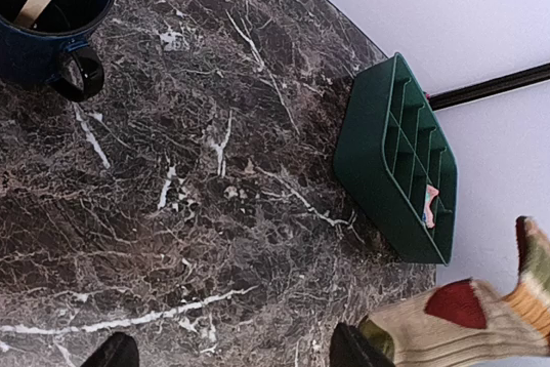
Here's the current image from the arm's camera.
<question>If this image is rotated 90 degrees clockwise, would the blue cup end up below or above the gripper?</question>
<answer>above</answer>
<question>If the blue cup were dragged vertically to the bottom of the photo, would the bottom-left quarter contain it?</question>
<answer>yes</answer>
